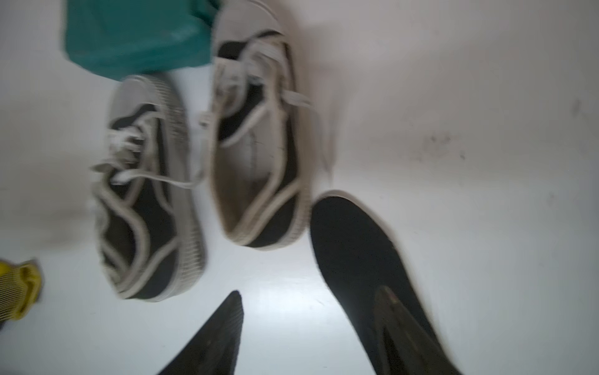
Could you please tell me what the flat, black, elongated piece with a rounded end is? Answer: A shoe insole
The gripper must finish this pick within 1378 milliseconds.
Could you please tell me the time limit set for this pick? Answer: 1378 milliseconds
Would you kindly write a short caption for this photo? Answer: A pair of dark and pale lace-up sneakers lies beside a black insole on a white surface.
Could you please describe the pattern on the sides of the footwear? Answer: The dark sides have pale, curving stripes across them.
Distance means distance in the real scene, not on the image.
Any idea how far the point at <436, 119> is from the point at <135, 242>? Answer in a sentence. Answer: A straight line from the point at <436, 119> to the point at <135, 242> would be 334 mm long.
Estimate the true distance between the white table at <486, 227> and the black insole at <356, 246>. Answer in a sentence. Answer: The vector from the white table at <486, 227> to the black insole at <356, 246> has a length of 122 mm.
